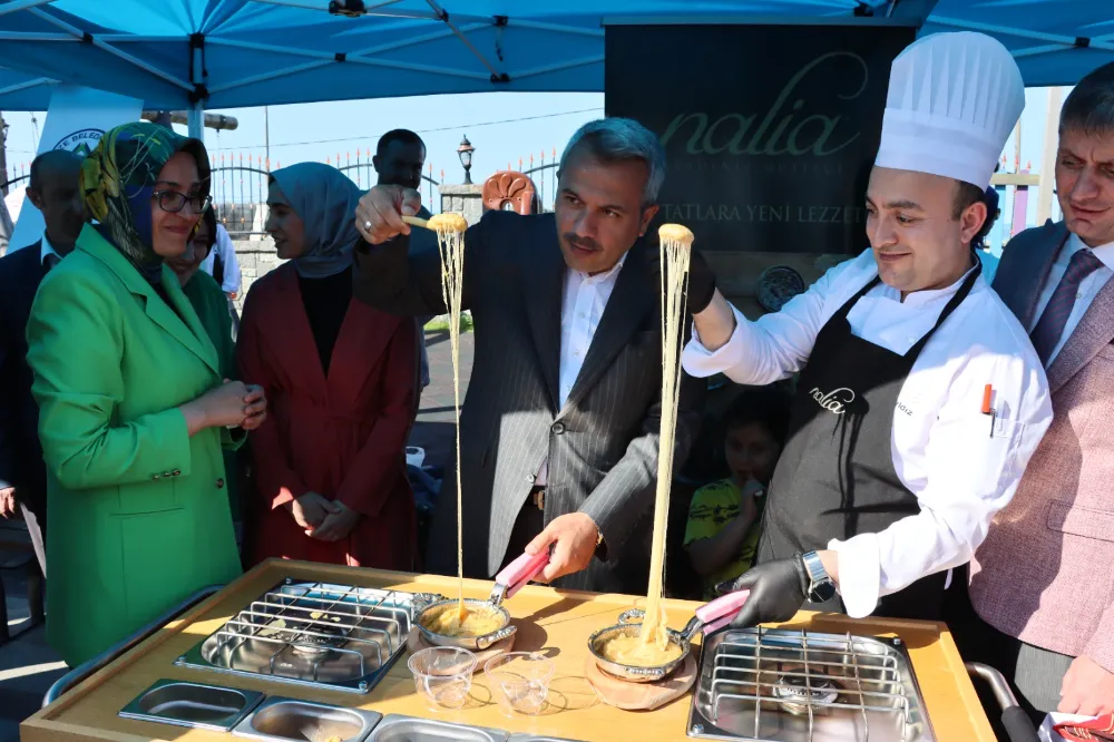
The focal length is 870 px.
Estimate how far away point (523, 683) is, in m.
1.42
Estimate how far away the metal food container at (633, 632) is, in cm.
147.9
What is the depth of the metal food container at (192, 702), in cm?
137.6
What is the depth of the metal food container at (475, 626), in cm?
158.0
